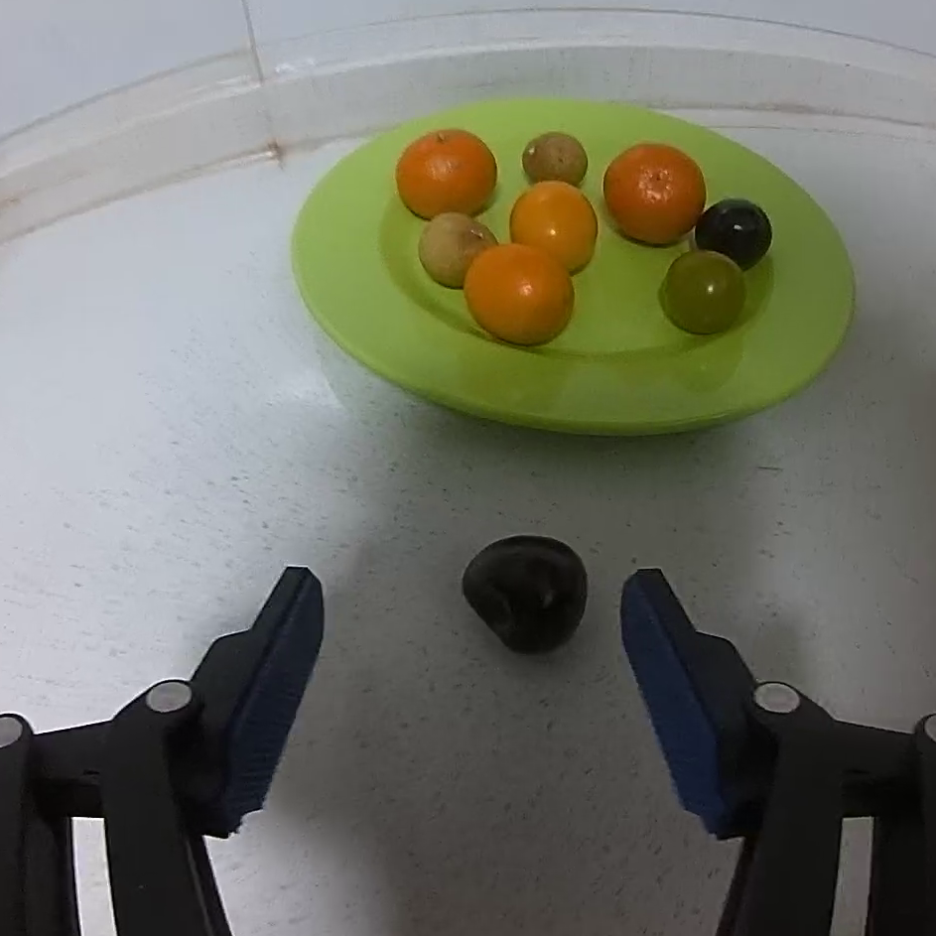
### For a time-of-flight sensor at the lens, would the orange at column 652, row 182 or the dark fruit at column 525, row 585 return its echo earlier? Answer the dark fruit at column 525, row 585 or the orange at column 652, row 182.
The dark fruit

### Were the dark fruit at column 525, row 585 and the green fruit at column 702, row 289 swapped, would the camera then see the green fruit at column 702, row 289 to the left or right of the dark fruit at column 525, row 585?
Left

